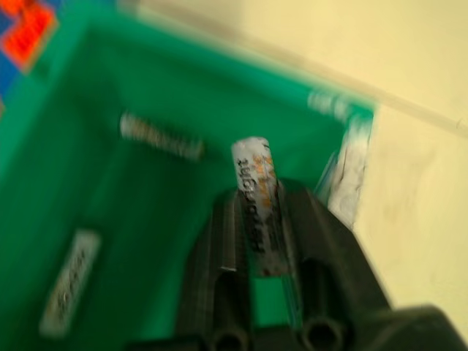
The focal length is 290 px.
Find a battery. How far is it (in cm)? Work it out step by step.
Location: (257, 182)
Edge pixels: (249, 137), (272, 275)
Span in the image = sqrt((272 - 249)^2 + (275 - 137)^2) = 140 px
Real span ≈ 4.8 cm
Depth = focal length * real span / span in the image = 290 * 4.8 / 140 = 9.9 cm
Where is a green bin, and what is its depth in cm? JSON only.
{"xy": [118, 182], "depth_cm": 16.1}
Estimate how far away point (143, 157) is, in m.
0.167
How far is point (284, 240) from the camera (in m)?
0.096
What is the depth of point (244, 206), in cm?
9.8
